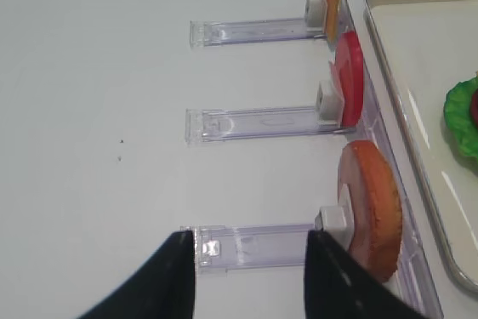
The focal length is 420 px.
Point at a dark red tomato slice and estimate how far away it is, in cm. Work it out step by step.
Pixel: (346, 71)
Edges: (347, 32), (347, 126)
Size in the image = 126 - 32 = 94 px
True size ~ 7.8 cm
Distance from the camera = focal length * true size / size in the image = 420 * 7.8 / 94 = 34.9 cm
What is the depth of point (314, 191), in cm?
35.5
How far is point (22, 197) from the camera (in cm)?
36.2
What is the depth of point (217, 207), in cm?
34.9
